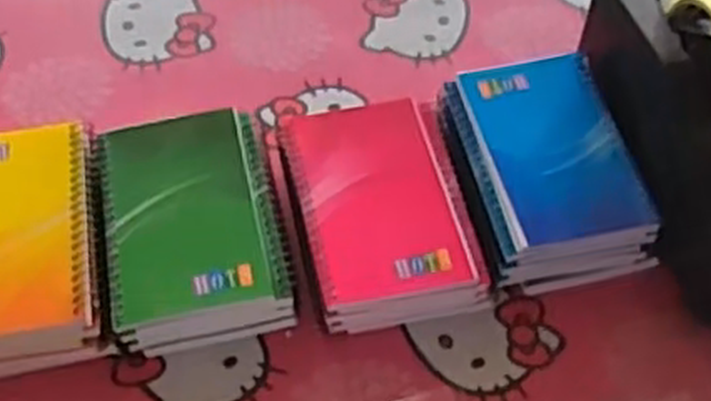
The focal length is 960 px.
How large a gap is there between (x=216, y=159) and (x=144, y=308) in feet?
0.33

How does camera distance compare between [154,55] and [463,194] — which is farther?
[154,55]

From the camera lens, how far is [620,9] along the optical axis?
21.82 inches

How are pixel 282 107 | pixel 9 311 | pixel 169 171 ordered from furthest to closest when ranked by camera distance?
pixel 282 107
pixel 169 171
pixel 9 311

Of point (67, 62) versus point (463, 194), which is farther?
point (67, 62)

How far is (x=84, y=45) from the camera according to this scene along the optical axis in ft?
2.13

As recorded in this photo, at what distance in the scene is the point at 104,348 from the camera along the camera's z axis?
50.8 centimetres

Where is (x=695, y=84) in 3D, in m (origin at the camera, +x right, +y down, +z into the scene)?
(0.184, -0.063, 0.516)

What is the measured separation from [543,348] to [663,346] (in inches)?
2.56

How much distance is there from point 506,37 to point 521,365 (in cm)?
24.7

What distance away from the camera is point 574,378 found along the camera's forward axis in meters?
0.51

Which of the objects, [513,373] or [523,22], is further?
[523,22]

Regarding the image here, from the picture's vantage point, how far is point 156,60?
0.64 meters

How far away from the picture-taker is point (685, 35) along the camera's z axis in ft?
1.74

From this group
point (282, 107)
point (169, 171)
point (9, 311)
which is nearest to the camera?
point (9, 311)

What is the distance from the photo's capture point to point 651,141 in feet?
1.79

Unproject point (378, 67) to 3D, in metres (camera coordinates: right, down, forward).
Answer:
(0.015, -0.089, 0.642)

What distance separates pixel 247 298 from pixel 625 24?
0.869 ft

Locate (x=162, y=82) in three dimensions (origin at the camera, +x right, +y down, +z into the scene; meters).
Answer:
(-0.126, -0.077, 0.630)

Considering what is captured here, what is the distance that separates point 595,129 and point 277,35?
0.750 ft

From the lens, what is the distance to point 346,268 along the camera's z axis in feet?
1.67

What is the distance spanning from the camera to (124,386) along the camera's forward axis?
503 mm

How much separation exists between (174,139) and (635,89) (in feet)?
0.88
